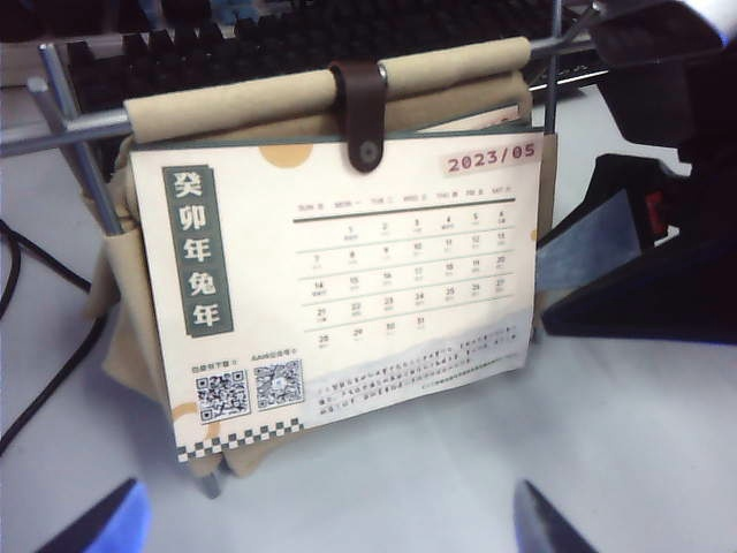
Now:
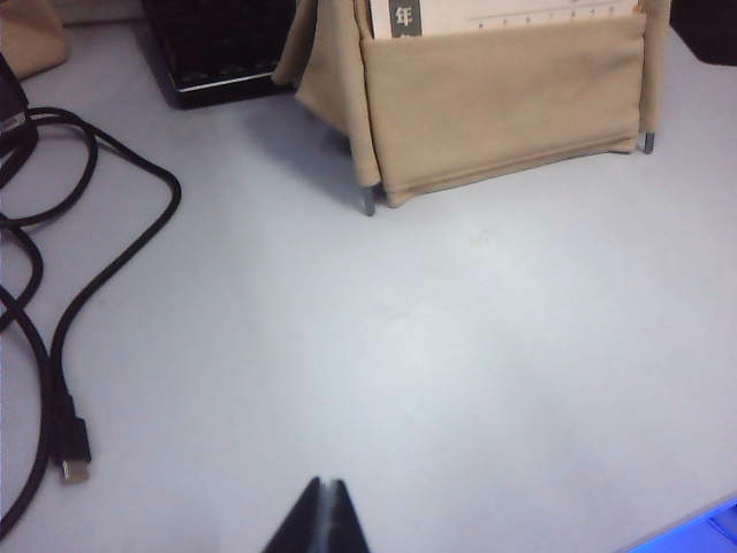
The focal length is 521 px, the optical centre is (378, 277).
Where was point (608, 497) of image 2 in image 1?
out of view
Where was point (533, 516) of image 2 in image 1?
out of view
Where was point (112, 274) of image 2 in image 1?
[33, 412]
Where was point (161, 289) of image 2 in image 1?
[83, 429]
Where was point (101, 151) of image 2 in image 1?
[25, 256]
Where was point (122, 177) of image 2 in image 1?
[46, 290]
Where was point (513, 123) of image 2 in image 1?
hidden
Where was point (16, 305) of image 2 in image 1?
out of view
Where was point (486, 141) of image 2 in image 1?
hidden
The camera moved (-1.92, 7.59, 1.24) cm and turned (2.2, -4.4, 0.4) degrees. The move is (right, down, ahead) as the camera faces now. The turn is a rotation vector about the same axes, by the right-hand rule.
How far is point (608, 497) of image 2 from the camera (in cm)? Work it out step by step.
Match in image 1: out of view, so can't triangulate
Depth: about 18.3 cm
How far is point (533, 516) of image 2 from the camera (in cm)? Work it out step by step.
Match in image 1: out of view, so can't triangulate
Depth: about 17.8 cm
